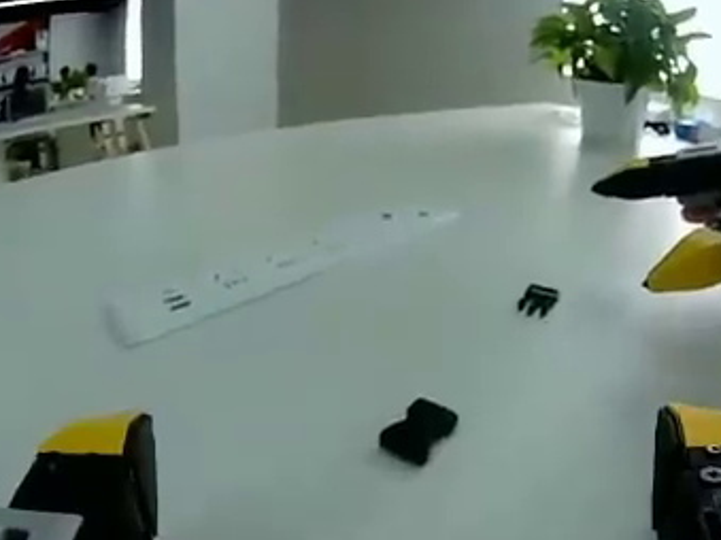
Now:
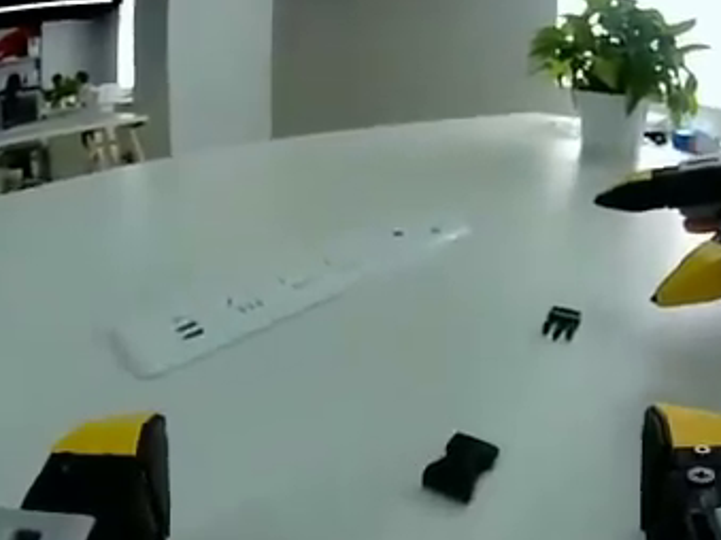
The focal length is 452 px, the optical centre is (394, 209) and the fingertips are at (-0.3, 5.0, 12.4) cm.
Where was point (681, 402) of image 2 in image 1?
[690, 400]
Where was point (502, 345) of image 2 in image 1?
[484, 323]
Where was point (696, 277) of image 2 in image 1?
[688, 262]
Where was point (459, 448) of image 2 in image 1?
[420, 413]
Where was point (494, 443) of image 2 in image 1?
[455, 410]
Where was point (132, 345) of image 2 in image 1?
[122, 316]
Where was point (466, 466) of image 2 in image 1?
[425, 431]
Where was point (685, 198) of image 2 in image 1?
[683, 186]
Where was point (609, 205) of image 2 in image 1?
[607, 193]
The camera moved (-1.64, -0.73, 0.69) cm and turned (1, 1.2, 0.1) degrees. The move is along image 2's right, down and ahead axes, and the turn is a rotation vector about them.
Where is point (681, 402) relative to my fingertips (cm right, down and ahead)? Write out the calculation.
Match in image 1: (690, 400)
Lens distortion: too large to triangulate
Estimated depth ~ 17.2 cm
Right of the camera ~ 13.9 cm
Down from the camera ~ 9.4 cm
Offset = (right, down, depth) - fingertips = (13.9, 9.4, 17.2) - (-0.3, 5.0, 12.4) = (14.2, 4.4, 4.8) cm
Between the fingers? no
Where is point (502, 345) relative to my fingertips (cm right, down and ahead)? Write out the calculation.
Match in image 1: (484, 323)
Lens distortion: too large to triangulate
Estimated depth ~ 23.3 cm
Right of the camera ~ 5.9 cm
Down from the camera ~ 7.4 cm
Offset = (right, down, depth) - fingertips = (5.9, 7.4, 23.3) - (-0.3, 5.0, 12.4) = (6.2, 2.4, 10.9) cm
Between the fingers? no
